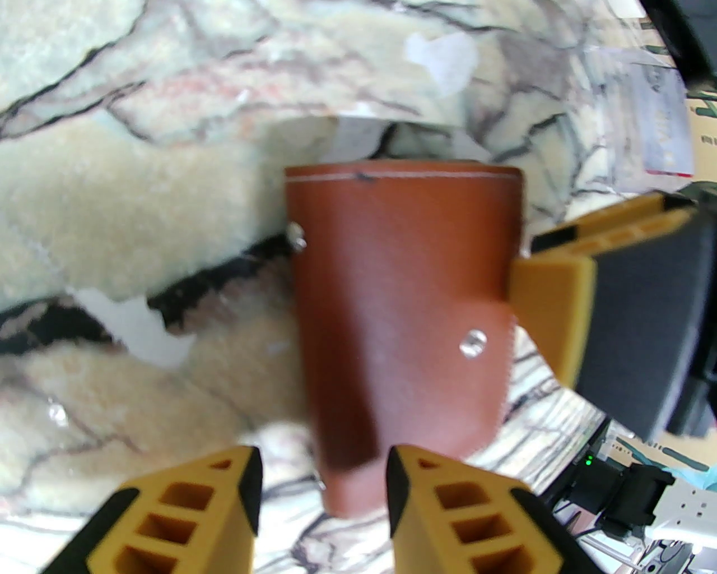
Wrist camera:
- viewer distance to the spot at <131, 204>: 7.2 centimetres.
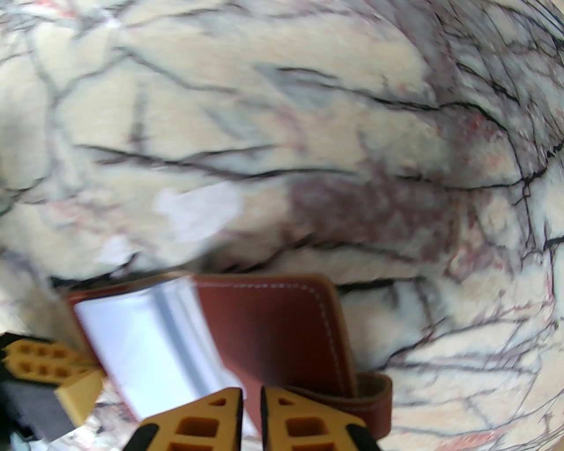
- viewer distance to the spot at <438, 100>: 8.8 centimetres.
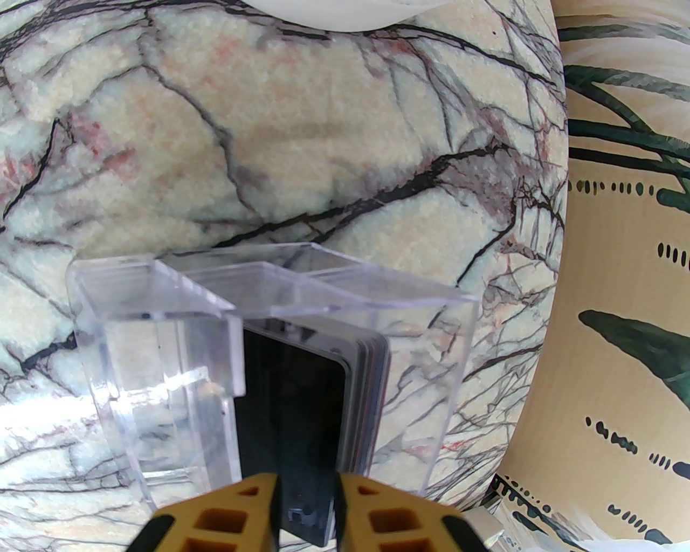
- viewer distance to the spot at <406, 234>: 15.8 centimetres.
